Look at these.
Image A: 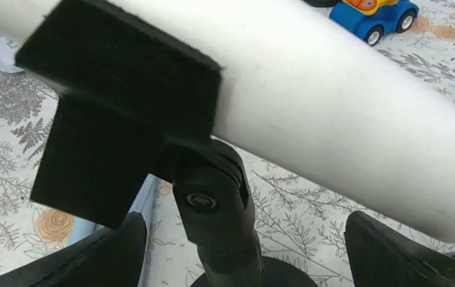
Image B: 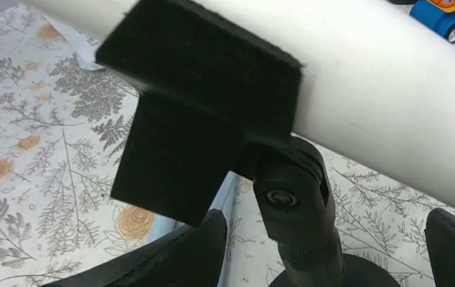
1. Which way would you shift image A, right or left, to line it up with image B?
right
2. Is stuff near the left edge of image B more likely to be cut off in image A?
yes
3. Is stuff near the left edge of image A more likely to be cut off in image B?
no
